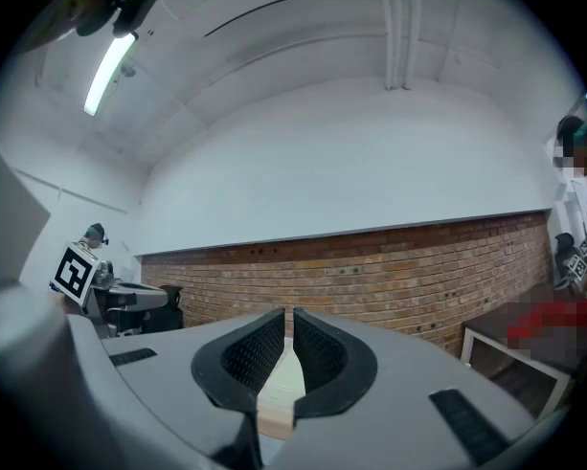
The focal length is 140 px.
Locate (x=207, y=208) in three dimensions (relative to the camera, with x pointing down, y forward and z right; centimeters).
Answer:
(-23.8, 115.4, -75.8)

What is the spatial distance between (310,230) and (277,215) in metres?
0.24

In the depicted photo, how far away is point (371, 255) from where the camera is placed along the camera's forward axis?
0.85 meters

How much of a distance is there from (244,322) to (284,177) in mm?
1009

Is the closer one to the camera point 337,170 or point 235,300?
point 337,170

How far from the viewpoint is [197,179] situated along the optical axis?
4.275 ft

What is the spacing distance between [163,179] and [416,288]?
3071 millimetres

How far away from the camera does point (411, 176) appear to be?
2.385 feet

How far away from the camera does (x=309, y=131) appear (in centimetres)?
101.3

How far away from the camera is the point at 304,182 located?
92.6 cm

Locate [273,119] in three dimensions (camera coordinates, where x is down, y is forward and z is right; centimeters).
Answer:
(-111.5, 117.0, -19.0)

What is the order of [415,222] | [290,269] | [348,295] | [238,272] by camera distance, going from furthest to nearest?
[238,272]
[290,269]
[348,295]
[415,222]

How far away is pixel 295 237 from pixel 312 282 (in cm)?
31.9

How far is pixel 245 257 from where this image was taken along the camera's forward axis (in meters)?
1.10

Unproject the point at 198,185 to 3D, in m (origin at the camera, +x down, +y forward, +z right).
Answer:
(-0.508, 1.273, -0.960)

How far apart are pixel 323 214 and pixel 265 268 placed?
0.56m

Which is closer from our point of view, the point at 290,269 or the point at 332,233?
the point at 332,233

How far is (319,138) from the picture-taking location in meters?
0.97

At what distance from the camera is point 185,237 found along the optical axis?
3.868 feet

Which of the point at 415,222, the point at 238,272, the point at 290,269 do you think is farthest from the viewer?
the point at 238,272

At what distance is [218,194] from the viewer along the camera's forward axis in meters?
1.14

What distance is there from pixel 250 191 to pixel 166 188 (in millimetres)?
1512

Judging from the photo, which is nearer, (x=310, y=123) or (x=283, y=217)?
(x=283, y=217)
